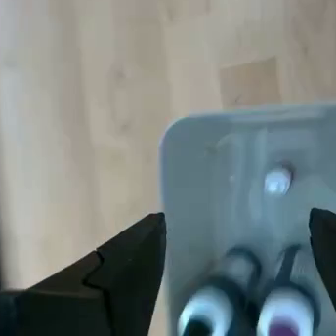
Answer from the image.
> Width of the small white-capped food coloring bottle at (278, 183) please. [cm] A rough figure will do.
approximately 2 cm
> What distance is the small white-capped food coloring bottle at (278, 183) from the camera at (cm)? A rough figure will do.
approximately 24 cm
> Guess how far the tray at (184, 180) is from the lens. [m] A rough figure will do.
approximately 0.23 m
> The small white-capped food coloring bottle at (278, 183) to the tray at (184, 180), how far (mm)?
approximately 72 mm
